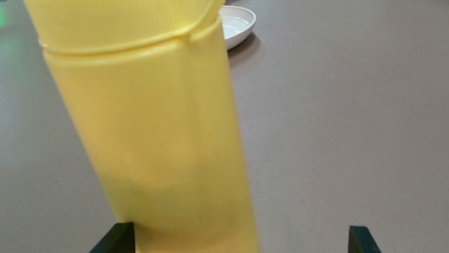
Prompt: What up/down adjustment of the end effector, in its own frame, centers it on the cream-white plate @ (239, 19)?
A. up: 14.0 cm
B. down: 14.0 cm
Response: A

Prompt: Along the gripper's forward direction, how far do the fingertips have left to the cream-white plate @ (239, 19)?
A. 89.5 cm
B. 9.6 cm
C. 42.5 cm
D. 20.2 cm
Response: C

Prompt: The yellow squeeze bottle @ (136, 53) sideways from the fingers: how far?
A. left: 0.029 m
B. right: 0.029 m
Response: A

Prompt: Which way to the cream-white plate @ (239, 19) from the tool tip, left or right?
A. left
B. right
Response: A

